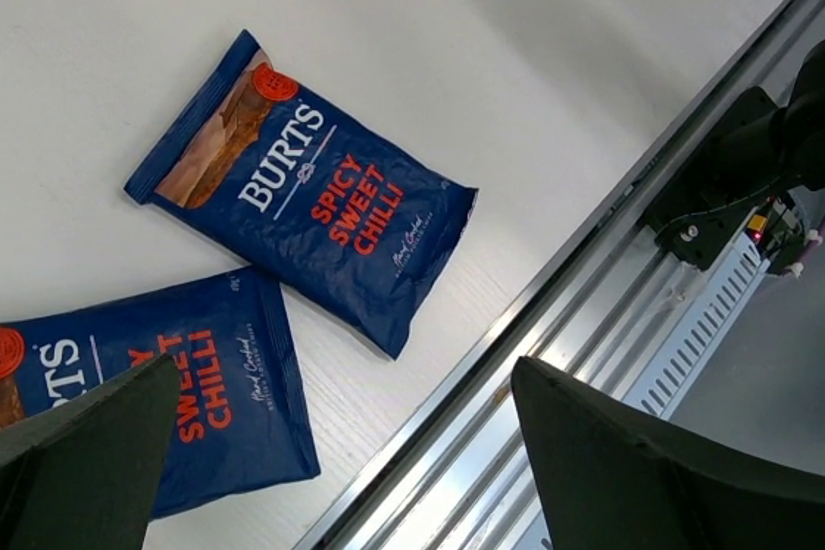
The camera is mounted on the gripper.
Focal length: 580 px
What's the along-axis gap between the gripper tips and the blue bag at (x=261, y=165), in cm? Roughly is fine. 21 cm
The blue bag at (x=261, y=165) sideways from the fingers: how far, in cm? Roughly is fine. 6 cm to the left
